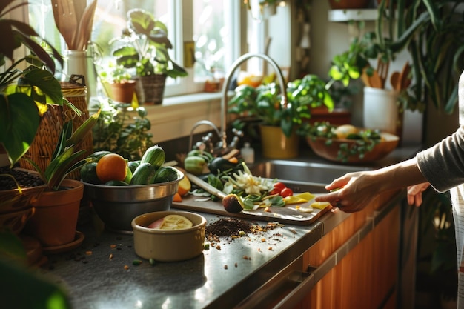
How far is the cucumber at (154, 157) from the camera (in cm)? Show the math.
Opposite edges: (162, 148), (154, 169)
Real size: about 5.7 cm
Apparent size = sqrt((162 - 154)^2 + (169 - 148)^2) = 22 px
Focal length: about 630 px
Distance from the camera = focal length * real size / apparent size = 630 * 5.7 / 22 = 163.2 cm
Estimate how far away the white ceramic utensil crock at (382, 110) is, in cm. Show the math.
Opposite edges: (381, 88), (381, 131)
Real size: about 20.1 cm
Apparent size = 131 - 88 = 43 px
Distance from the camera = focal length * real size / apparent size = 630 * 20.1 / 43 = 294.5 cm
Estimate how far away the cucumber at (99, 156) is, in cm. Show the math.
Opposite edges: (87, 157), (112, 152)
Real size: about 6.4 cm
Apparent size = sqrt((112 - 87)^2 + (157 - 152)^2) = 25 px
Distance from the camera = focal length * real size / apparent size = 630 * 6.4 / 25 = 161.3 cm
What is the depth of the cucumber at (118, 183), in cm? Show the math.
Opposite edges: (105, 183), (128, 184)
Real size: about 5.8 cm
Apparent size = sqrt((128 - 105)^2 + (184 - 183)^2) = 23 px
Distance from the camera = focal length * real size / apparent size = 630 * 5.8 / 23 = 158.9 cm
